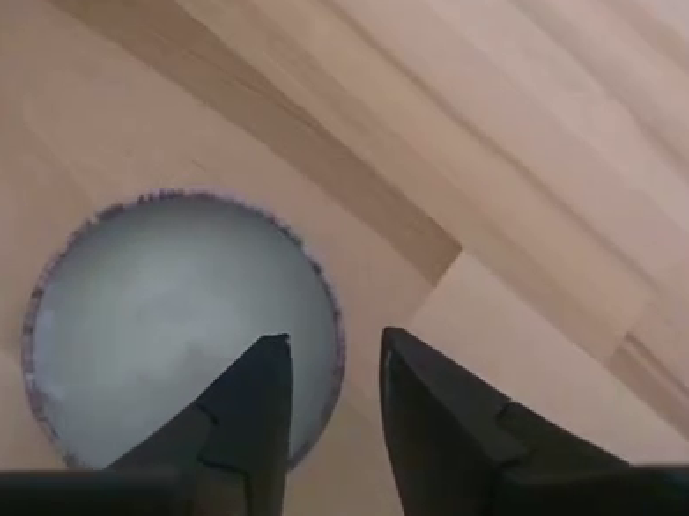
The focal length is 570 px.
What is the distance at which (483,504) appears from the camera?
0.07m

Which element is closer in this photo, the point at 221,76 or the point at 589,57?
the point at 221,76

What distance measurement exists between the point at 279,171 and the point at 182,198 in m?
0.03

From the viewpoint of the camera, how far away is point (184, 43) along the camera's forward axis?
0.14 metres

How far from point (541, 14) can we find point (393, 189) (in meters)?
0.07

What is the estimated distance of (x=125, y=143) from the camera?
0.448 ft

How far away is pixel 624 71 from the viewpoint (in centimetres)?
17.0

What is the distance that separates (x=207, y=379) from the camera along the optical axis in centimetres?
12.5

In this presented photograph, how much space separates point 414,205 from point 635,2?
92mm

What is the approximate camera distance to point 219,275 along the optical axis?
0.12m

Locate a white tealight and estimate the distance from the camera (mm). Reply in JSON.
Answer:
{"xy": [170, 331], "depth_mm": 123}

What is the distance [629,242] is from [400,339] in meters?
0.09

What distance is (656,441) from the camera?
16.0 cm

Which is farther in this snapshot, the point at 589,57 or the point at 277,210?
the point at 589,57

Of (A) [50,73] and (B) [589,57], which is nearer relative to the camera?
(A) [50,73]

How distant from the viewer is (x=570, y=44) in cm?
16.7

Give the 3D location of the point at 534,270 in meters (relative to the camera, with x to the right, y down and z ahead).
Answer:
(0.050, 0.003, 0.157)

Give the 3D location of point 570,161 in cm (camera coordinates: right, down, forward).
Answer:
(6.1, -2.7, 16.3)
